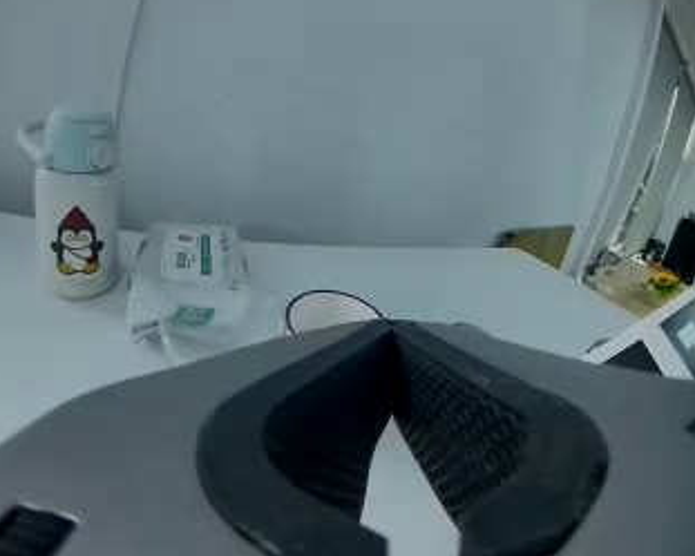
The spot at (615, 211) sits 215 centimetres from the camera.
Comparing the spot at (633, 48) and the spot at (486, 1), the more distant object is the spot at (633, 48).
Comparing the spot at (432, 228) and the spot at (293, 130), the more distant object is the spot at (432, 228).
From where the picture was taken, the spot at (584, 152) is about 109 centimetres away.
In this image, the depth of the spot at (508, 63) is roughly 67 centimetres.
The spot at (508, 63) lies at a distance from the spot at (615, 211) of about 223 centimetres.
